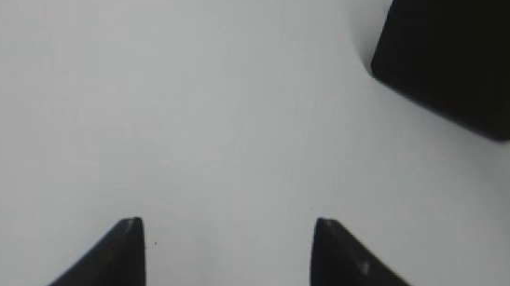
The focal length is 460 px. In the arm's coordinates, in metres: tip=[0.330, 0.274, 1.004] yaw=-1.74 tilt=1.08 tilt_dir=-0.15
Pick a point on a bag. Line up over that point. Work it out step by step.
Bag: at (457, 33)
Going straight down, the gripper lands: below the image
Offset right in the image ≈ 0.206 m
Offset up in the image ≈ 0.293 m
Image right, in the arm's axes = (cos(yaw), sin(yaw)) = (cos(-1.74), sin(-1.74)) = (-0.168, -0.986)
Image up, in the arm's axes = (-sin(yaw), cos(yaw)) = (0.986, -0.168)
Move = offset right * image right + offset up * image up = 0.206 * (-0.168, -0.986) + 0.293 * (0.986, -0.168) = (0.254, -0.252) m
New position = tip + move = (0.330, 0.274) + (0.254, -0.252) = (0.584, 0.022) m
Distance to move = sqrt(0.254^2 + (-0.252)^2) = 0.358 m
Lined up before the move (within 0.02 m)? 0.358 >= 0.02, so no
